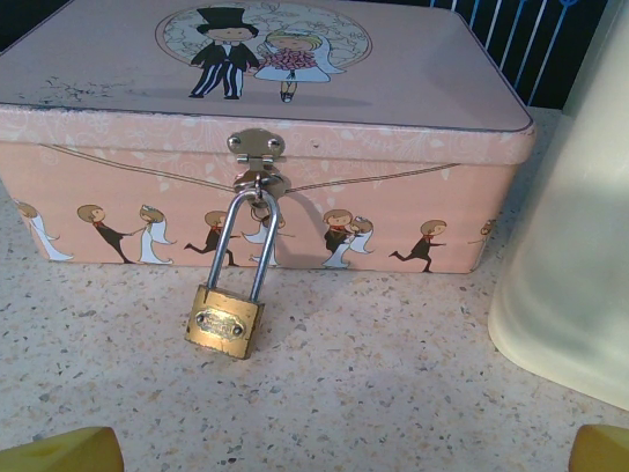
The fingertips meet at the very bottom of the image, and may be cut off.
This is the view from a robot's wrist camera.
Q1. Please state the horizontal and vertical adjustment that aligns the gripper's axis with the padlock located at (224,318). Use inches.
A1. 2.0 inches to the left, then 1.1 inches down

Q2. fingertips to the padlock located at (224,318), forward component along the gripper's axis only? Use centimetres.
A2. 10.0 centimetres

